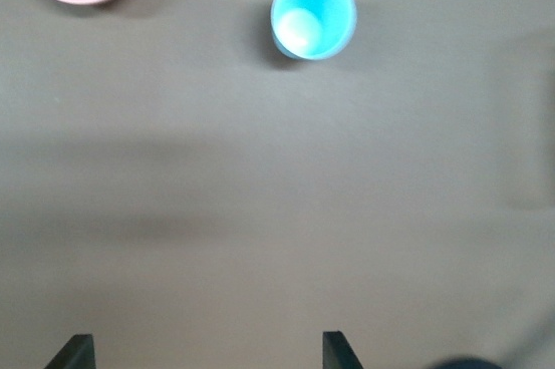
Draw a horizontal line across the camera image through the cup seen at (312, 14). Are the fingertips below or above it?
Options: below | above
below
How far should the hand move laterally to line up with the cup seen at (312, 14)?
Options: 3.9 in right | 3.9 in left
3.9 in right
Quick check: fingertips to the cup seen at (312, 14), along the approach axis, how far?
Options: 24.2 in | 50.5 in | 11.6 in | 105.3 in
11.6 in
